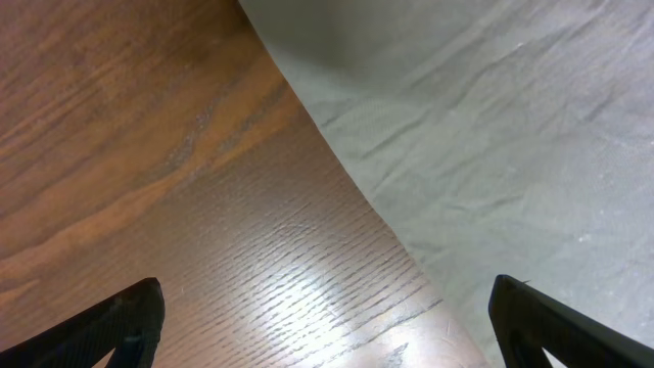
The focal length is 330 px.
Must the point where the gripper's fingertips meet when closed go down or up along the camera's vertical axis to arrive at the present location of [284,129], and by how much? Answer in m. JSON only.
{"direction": "up", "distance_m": 0.068}

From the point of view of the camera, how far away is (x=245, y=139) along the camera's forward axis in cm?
20.7

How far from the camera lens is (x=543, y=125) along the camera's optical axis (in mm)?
194

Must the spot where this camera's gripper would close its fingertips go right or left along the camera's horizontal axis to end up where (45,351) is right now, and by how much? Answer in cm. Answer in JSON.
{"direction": "left", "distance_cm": 5.1}

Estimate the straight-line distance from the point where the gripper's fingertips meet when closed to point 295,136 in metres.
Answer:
0.130

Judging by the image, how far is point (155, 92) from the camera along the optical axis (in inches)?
7.92

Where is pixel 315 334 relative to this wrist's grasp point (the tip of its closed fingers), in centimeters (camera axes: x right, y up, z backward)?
(-0.6, -7.2, -13.7)

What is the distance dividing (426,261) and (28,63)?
0.276 metres

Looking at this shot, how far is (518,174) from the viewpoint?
202mm

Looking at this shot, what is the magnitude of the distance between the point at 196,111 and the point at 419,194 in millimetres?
148

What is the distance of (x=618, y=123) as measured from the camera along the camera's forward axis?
0.629 feet

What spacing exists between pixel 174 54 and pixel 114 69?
37 mm

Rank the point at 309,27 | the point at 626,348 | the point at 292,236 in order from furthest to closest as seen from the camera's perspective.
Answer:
the point at 292,236
the point at 309,27
the point at 626,348

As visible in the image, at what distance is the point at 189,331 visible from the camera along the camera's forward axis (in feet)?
0.755

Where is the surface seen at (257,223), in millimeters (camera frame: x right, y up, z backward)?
(-44, -27, -217)

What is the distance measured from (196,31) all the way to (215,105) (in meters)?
0.044

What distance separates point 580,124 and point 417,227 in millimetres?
113

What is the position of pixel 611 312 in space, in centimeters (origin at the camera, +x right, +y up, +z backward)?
(19.5, -8.8, -22.3)

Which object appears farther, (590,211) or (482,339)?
(482,339)

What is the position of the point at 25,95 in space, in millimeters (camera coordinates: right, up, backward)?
(-182, 53, -200)

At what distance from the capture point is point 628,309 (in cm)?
22.2

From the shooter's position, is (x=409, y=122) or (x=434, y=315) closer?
(x=409, y=122)

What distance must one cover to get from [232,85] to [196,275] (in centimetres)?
12.7

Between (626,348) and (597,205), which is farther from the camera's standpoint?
(597,205)

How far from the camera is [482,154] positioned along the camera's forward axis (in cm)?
20.0

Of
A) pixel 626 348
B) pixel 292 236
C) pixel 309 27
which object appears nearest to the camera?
pixel 626 348

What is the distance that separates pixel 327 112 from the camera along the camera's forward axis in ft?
0.663
